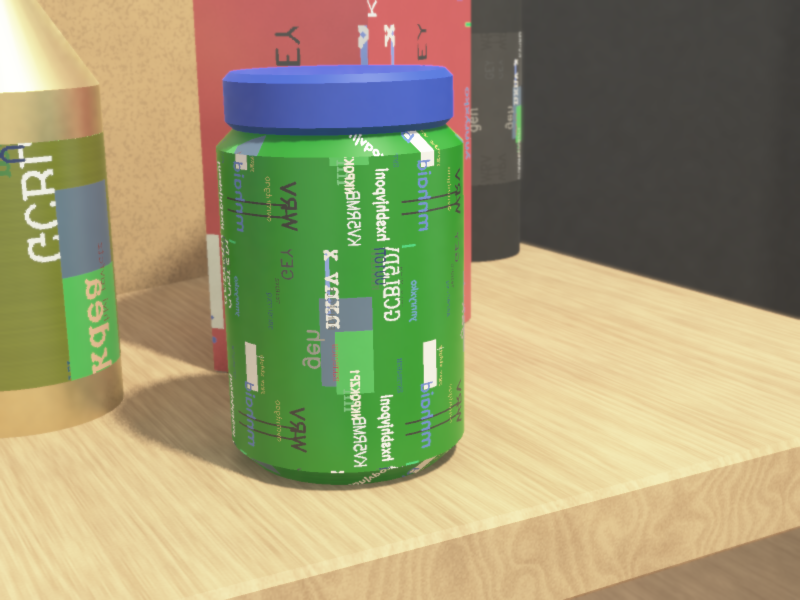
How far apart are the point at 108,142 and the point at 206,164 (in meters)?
0.142

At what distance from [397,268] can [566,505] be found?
76mm

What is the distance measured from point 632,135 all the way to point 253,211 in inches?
108.88

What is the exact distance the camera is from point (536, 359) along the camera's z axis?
42.2 centimetres

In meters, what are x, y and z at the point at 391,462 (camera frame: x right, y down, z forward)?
(-0.002, 0.043, 0.306)

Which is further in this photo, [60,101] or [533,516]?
[60,101]

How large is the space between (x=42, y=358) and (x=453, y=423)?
0.422 ft

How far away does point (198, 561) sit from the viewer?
0.881 ft

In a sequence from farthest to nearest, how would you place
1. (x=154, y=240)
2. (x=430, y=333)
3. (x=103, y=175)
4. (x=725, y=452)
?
(x=154, y=240), (x=103, y=175), (x=725, y=452), (x=430, y=333)

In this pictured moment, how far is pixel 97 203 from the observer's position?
1.179ft

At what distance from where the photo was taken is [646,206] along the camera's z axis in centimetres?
299.2

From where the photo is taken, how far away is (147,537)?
282mm

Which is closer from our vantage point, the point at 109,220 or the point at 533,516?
the point at 533,516

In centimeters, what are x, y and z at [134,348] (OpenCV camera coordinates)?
(-10.3, 1.9, 44.5)

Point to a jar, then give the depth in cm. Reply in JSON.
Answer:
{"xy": [343, 269], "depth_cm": 29.1}

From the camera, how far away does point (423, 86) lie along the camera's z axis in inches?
11.50

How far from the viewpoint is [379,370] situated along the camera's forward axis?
11.76 inches

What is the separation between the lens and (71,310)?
353 mm
